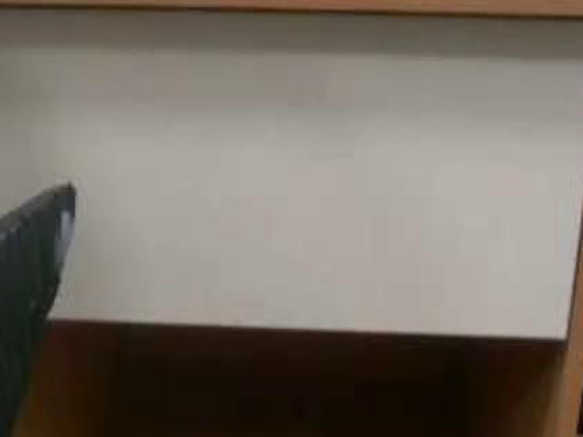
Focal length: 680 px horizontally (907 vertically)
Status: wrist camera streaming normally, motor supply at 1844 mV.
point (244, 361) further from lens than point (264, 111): Yes.
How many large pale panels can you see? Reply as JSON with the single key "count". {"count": 1}
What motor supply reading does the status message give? 1844 mV
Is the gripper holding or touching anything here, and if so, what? Nothing that can be seen
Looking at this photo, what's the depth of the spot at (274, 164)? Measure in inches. 15.0 inches.
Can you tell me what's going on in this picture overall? The view is a close-up of a piece of wooden furniture with a plain, pale panel and a dark, shadowed opening beneath it. Brown wood runs along the top and right edges. A dark, pointed shape, likely part of the gripper, pokes in from the left.
